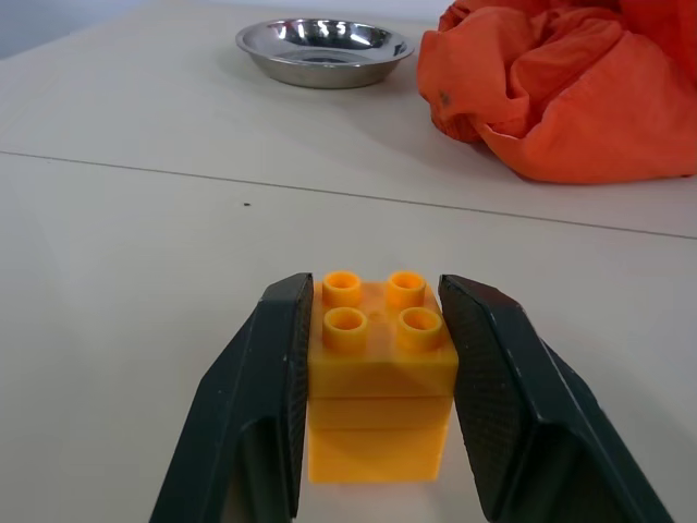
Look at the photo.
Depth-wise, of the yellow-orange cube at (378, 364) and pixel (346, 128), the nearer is the yellow-orange cube at (378, 364).
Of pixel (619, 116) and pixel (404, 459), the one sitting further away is pixel (619, 116).
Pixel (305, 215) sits two hundred ten millimetres from the camera.
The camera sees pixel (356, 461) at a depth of one hundred five millimetres.
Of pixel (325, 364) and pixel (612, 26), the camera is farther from pixel (612, 26).
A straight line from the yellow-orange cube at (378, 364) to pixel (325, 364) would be eleven millimetres long.
